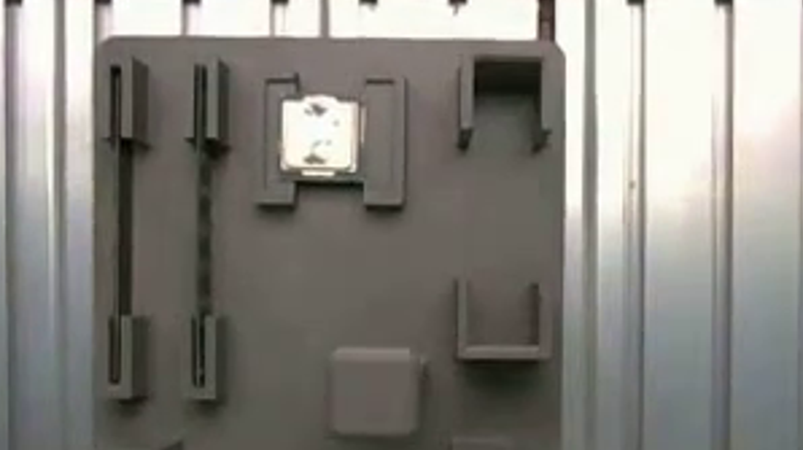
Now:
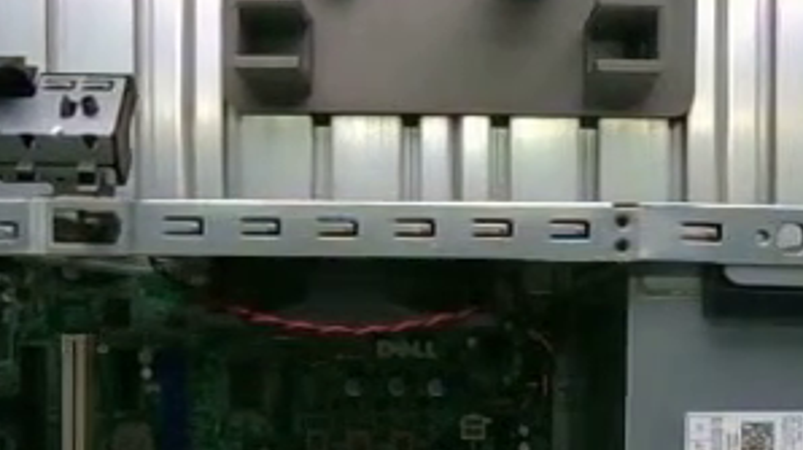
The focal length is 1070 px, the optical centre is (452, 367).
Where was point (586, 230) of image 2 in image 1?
out of view
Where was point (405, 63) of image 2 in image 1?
out of view
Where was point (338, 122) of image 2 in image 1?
out of view
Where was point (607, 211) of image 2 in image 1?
out of view
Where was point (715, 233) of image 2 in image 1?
out of view
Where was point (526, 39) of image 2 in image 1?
out of view
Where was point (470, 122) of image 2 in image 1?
out of view
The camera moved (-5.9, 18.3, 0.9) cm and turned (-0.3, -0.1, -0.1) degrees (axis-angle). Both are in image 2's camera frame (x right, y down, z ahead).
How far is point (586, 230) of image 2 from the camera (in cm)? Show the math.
In image 1: out of view, so can't triangulate
Depth by eye ≈ 30.3 cm
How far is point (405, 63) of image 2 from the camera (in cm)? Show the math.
In image 1: out of view, so can't triangulate
Depth by eye ≈ 46.5 cm
